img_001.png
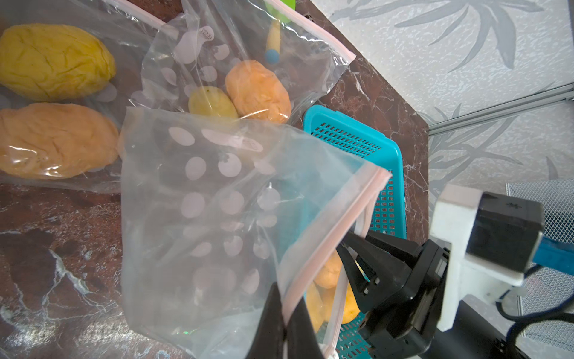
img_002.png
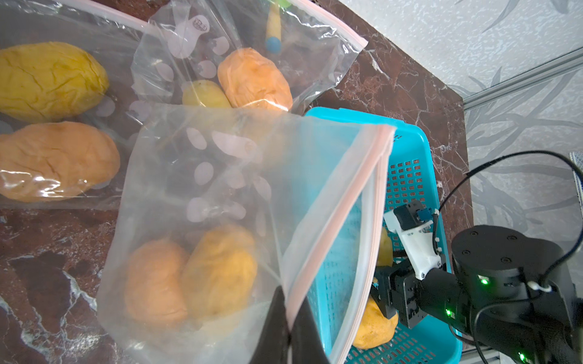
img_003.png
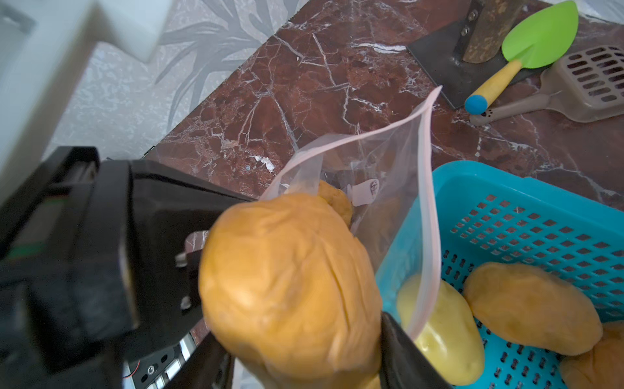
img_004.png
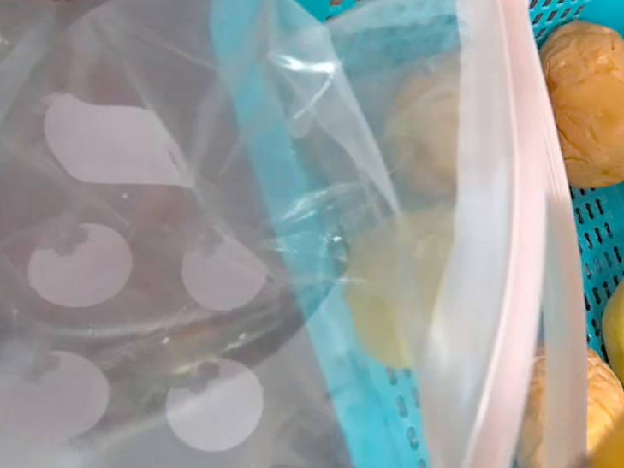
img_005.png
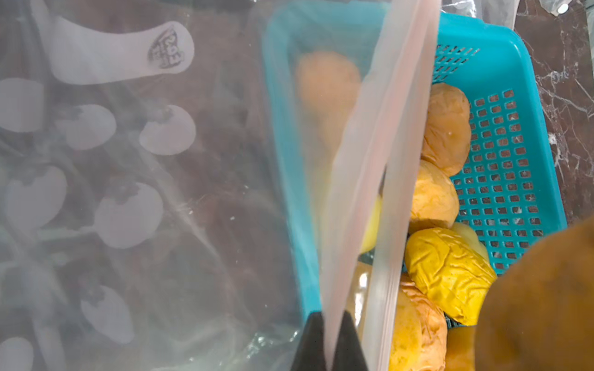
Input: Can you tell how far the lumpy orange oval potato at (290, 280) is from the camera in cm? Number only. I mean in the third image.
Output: 6.1
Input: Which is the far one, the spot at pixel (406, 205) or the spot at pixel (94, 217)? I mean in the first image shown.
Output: spot at pixel (406, 205)
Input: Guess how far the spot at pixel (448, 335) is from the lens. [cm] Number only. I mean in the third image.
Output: 19.5
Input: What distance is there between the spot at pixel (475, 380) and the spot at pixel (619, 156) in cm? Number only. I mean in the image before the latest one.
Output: 25.4
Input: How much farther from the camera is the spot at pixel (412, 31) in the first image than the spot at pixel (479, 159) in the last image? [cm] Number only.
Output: 21.0
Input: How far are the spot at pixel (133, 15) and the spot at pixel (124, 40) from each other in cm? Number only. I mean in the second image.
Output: 3.8
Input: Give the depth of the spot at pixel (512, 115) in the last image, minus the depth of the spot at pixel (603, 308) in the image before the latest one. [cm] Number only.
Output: -4.4
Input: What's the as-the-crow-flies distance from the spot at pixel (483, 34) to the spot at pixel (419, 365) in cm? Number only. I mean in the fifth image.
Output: 25.6
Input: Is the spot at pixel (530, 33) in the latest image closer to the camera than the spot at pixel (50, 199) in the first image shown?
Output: no
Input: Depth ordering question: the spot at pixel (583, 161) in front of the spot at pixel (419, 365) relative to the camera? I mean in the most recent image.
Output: no
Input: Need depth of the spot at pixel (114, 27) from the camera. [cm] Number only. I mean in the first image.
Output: 24.6
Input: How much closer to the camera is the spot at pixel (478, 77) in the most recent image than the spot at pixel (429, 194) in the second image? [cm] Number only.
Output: 6.2
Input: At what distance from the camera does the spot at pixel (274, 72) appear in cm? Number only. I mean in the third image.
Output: 43.2
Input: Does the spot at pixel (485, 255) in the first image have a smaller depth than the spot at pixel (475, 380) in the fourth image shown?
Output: no
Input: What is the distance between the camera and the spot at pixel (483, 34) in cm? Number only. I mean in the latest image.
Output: 24.1
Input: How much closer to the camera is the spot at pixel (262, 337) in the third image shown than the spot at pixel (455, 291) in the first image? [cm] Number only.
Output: 7.8
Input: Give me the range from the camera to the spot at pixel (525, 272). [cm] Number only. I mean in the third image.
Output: 19.5
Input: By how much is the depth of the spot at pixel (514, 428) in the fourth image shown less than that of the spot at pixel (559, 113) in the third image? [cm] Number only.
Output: 20.3
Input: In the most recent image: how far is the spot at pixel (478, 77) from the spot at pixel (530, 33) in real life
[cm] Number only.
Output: 29.3
